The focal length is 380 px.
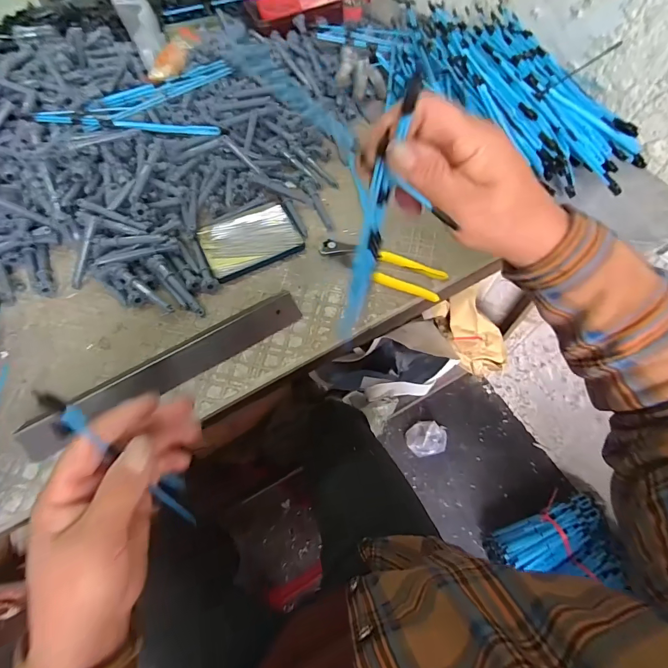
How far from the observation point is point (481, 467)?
1087mm

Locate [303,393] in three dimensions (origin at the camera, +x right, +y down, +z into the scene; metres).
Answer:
(-0.089, 0.176, 1.132)

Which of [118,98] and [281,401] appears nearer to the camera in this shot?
[118,98]

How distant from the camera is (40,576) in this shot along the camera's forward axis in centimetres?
20.0

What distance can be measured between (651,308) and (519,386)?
0.944m

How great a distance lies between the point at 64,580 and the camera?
0.651 ft

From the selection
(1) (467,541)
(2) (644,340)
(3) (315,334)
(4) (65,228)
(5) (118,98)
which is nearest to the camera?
(2) (644,340)

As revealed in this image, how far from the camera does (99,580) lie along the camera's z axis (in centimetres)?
20.1

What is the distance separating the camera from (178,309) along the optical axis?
18.65 inches

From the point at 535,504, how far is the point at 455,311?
23.19 inches

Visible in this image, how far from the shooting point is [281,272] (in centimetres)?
50.4

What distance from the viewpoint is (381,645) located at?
0.257 meters

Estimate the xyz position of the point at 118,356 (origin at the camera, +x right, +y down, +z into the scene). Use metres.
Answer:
(-0.258, 0.027, 0.457)

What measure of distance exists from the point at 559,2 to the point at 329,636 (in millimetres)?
889

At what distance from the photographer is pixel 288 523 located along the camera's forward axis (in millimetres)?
1038

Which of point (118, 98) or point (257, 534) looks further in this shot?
point (257, 534)

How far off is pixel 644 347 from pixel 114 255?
0.541 m

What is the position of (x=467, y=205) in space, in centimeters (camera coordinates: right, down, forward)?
(7.4, -7.1, 21.1)

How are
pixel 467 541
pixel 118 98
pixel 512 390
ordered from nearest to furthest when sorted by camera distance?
pixel 118 98 < pixel 467 541 < pixel 512 390

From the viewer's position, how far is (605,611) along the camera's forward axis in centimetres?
19.9

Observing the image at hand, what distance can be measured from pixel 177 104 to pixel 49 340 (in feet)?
1.264

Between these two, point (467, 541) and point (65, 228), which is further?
point (467, 541)

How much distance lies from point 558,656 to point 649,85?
2.245 feet
